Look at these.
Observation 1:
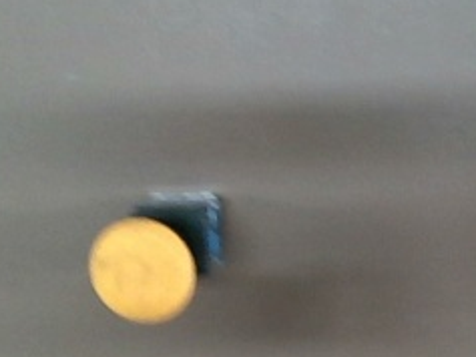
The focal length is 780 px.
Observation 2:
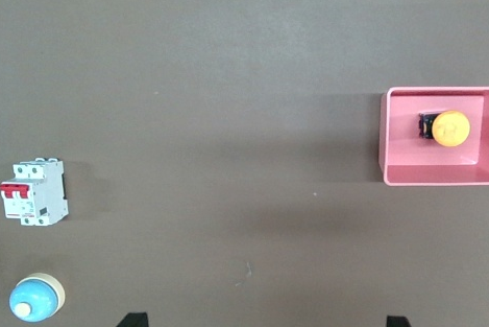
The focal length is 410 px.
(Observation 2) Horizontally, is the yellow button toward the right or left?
Right
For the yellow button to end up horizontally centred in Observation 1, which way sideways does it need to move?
Right
